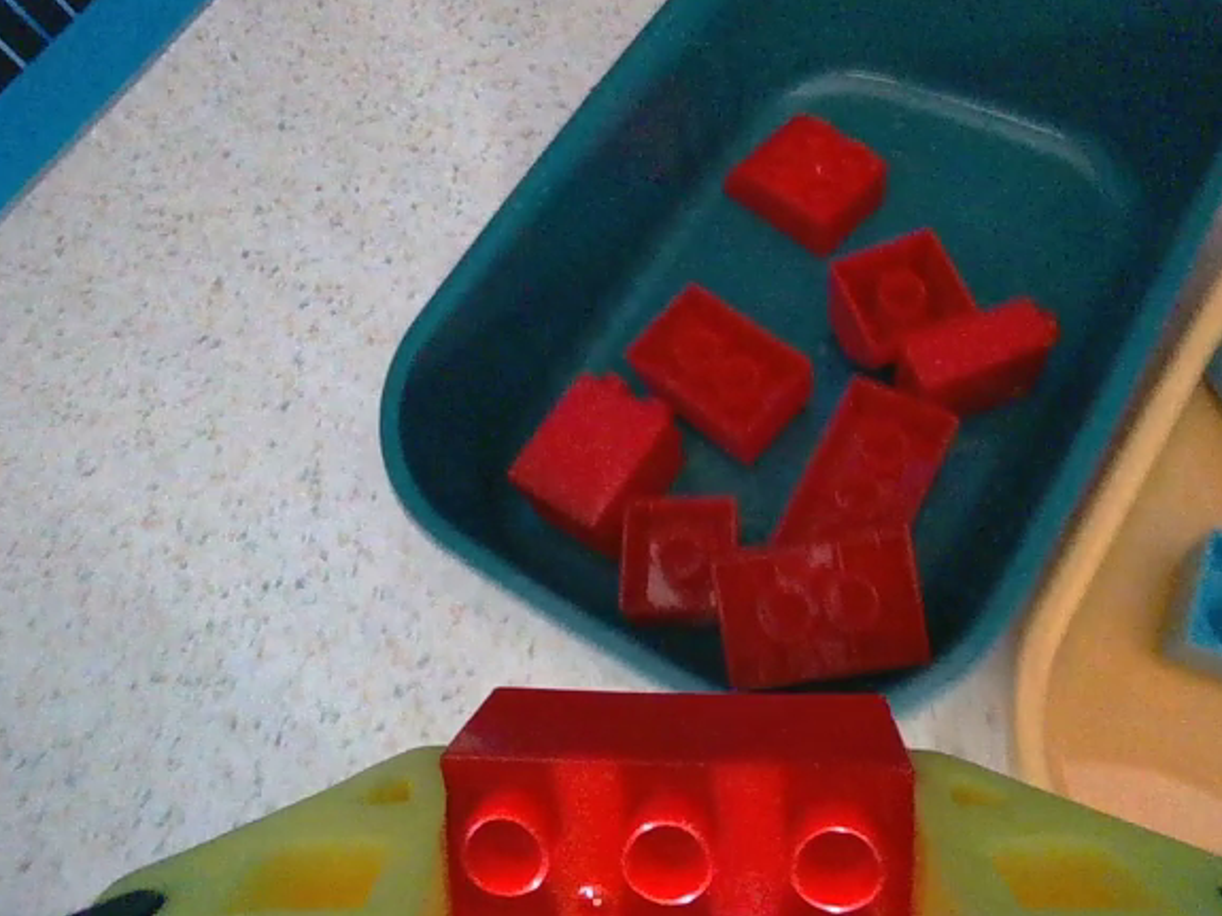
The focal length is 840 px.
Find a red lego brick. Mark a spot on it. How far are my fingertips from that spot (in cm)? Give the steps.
Where the fingertips would meet: at (684, 799), depth ≈ 9.3 cm
Red lego brick: at (708, 360), depth ≈ 25.1 cm
Forward = object depth − fingertip depth = 25.1 − 9.3 = 15.8 cm
Right of the fingertips ≈ 0.9 cm
Down from the fingertips ≈ -7.4 cm
Distance = √(forward² + right² + down²) = √(15.8² + 0.9² + (-7.4)²) = 17.5 cm
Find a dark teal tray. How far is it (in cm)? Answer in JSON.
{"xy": [1059, 120], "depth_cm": 27.6}
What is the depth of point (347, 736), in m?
0.251
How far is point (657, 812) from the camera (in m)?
0.071
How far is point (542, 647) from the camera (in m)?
0.251
